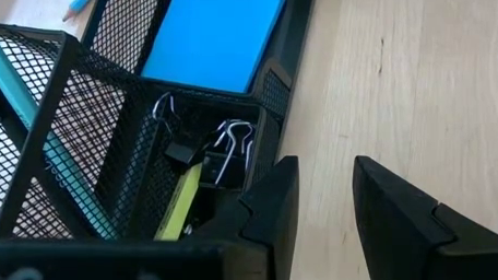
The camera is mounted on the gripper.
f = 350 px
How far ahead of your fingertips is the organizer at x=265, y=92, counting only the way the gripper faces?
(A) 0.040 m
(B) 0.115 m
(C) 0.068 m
(C) 0.068 m
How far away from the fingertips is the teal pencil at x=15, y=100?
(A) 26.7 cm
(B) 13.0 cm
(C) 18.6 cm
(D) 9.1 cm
(B) 13.0 cm
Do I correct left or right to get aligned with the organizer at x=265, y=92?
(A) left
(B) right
(A) left
